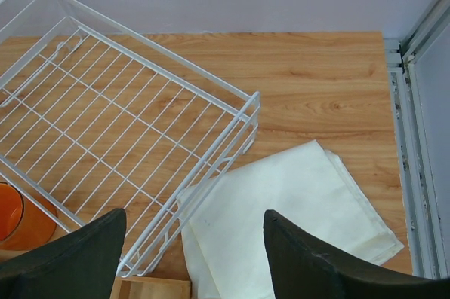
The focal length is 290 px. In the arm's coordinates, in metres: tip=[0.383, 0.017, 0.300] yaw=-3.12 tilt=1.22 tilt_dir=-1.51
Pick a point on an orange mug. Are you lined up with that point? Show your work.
Orange mug: at (4, 221)
Where the gripper would land if lowered straight down: (218, 260)
Gap right in the image ≈ -0.317 m
Gap up in the image ≈ 0.054 m
Image right, in the arm's axes = (cos(yaw), sin(yaw)) = (cos(-3.12), sin(-3.12)) = (-1.000, -0.022)
Image up, in the arm's axes = (-sin(yaw), cos(yaw)) = (0.022, -1.000)
Move = gap right × image right + gap up × image up = -0.317 × (-1.000, -0.022) + 0.054 × (0.022, -1.000) = (0.318, -0.047) m
New position = tip + move = (0.383, 0.017) + (0.318, -0.047) = (0.701, -0.030) m
Length of the move = √(0.318² + (-0.047)²) = 0.321 m
Lined up (within 0.02 m)? 0.321 ≥ 0.02, so no
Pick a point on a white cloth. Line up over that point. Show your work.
White cloth: at (303, 182)
Where the gripper would land if lowered straight down: (218, 260)
Gap right in the image ≈ 0.122 m
Gap up in the image ≈ 0.106 m
Image right, in the arm's axes = (cos(yaw), sin(yaw)) = (cos(-3.12), sin(-3.12)) = (-1.000, -0.022)
Image up, in the arm's axes = (-sin(yaw), cos(yaw)) = (0.022, -1.000)
Move = gap right × image right + gap up × image up = 0.122 × (-1.000, -0.022) + 0.106 × (0.022, -1.000) = (-0.120, -0.109) m
New position = tip + move = (0.383, 0.017) + (-0.120, -0.109) = (0.263, -0.092) m
Length of the move = √((-0.120)² + (-0.109)²) = 0.162 m
Lined up before moving (within 0.02 m)? 0.162 ≥ 0.02, so no
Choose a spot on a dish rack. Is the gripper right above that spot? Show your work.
Dish rack: at (91, 127)
Where the gripper would land if lowered straight down: (218, 260)
Gap right in the image ≈ -0.216 m
Gap up in the image ≈ 0.222 m
Image right, in the arm's axes = (cos(yaw), sin(yaw)) = (cos(-3.12), sin(-3.12)) = (-1.000, -0.022)
Image up, in the arm's axes = (-sin(yaw), cos(yaw)) = (0.022, -1.000)
Move = gap right × image right + gap up × image up = -0.216 × (-1.000, -0.022) + 0.222 × (0.022, -1.000) = (0.221, -0.217) m
New position = tip + move = (0.383, 0.017) + (0.221, -0.217) = (0.604, -0.200) m
Length of the move = √(0.221² + (-0.217)²) = 0.310 m
Lined up (within 0.02 m)? 0.310 ≥ 0.02, so no
